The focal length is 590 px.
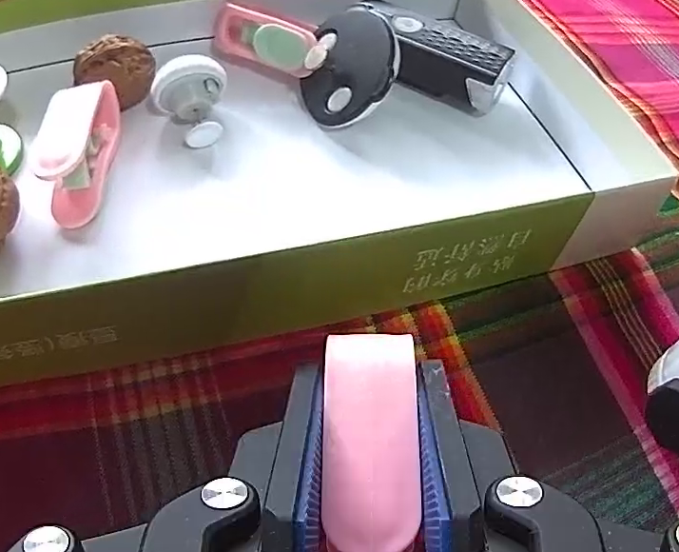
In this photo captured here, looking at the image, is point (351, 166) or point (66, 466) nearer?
point (66, 466)

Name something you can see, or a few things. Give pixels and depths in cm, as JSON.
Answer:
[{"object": "pink oblong case", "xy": [370, 455], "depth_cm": 10.2}]

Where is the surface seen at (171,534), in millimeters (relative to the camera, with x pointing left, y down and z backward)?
(23, 36, -73)

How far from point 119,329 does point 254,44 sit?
0.124m

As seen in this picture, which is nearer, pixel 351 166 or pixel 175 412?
pixel 175 412

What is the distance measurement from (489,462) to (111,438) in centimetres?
8.9

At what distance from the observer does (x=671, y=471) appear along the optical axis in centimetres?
13.5

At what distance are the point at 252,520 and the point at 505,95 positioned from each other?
0.194 metres

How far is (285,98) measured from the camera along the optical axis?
0.676 ft

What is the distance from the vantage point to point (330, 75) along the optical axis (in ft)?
0.638

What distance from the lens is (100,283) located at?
111 millimetres

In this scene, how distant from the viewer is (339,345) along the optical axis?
11.6cm

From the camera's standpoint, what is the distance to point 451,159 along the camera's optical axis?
19.5cm

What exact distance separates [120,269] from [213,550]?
10.2 cm

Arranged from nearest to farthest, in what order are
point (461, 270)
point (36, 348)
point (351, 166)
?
point (36, 348) < point (461, 270) < point (351, 166)

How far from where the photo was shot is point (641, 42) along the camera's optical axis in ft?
0.898

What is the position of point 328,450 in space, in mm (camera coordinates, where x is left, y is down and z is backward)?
(2, 32, -103)

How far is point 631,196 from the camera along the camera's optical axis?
150 millimetres
